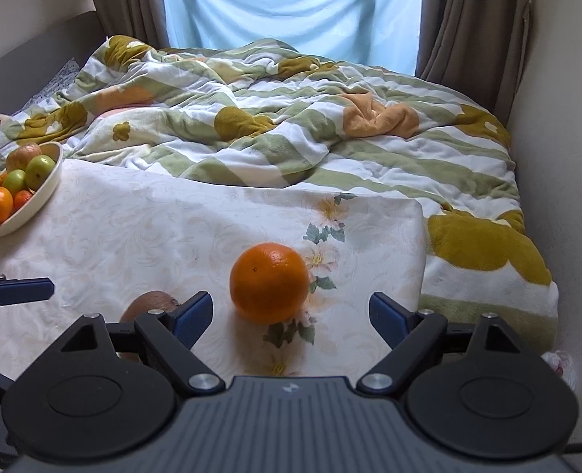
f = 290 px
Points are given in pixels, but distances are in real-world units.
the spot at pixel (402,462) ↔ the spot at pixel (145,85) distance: 1022 millimeters
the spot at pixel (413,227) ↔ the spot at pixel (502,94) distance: 1064 millimeters
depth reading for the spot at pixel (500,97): 839 millimeters
